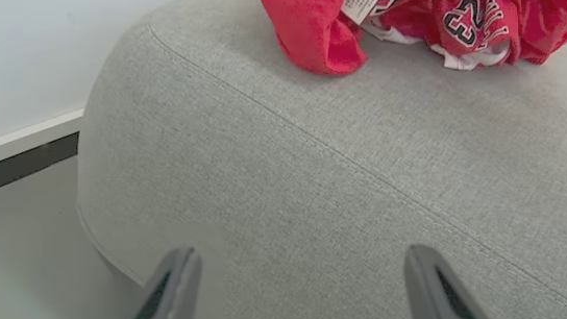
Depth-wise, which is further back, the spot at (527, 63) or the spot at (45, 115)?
the spot at (45, 115)

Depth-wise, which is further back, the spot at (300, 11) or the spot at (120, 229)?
the spot at (120, 229)

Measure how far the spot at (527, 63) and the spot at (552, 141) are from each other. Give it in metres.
0.117 m

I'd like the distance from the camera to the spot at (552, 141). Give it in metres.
0.383 m

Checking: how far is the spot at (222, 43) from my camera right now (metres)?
0.407 m

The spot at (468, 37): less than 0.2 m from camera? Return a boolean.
false

